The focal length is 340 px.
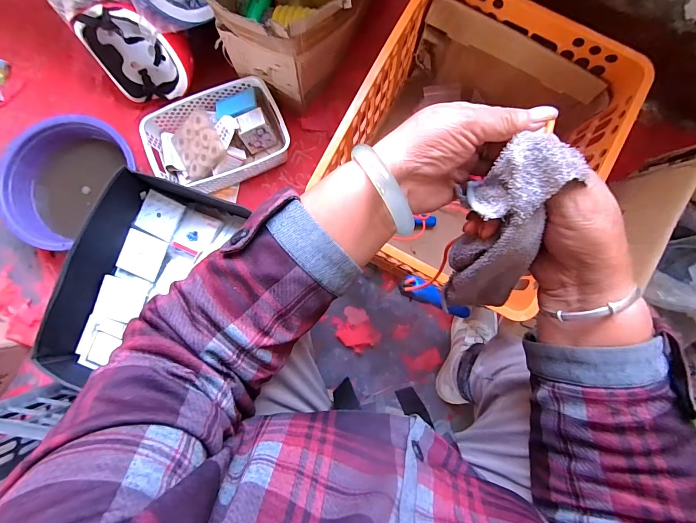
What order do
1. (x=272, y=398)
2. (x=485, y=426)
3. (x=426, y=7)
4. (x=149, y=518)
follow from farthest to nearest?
(x=426, y=7) > (x=485, y=426) > (x=272, y=398) > (x=149, y=518)

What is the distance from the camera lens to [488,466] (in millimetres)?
379

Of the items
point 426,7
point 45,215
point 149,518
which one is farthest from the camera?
point 45,215

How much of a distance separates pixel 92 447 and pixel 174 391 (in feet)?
0.15

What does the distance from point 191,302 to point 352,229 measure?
0.13m

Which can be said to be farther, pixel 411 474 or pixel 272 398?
pixel 272 398

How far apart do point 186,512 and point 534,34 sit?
777mm

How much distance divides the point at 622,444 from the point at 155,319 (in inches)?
13.56

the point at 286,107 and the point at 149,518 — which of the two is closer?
the point at 149,518

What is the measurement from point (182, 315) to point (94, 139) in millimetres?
795

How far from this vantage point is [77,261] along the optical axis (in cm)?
62.0

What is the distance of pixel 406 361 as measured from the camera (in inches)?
30.86

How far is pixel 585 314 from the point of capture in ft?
0.80

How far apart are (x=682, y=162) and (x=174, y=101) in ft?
3.19

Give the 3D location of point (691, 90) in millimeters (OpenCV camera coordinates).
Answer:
(808, -403, 802)

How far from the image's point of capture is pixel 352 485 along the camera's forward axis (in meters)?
0.23

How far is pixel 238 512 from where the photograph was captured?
183 mm

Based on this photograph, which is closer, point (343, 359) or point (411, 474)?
point (411, 474)

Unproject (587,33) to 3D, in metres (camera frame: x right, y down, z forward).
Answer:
(0.389, -0.371, 0.549)

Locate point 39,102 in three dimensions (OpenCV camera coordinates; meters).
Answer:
(-0.791, -0.407, 0.843)

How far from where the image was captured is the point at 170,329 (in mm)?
238

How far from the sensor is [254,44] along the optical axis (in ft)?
2.11

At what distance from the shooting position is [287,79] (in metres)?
0.69
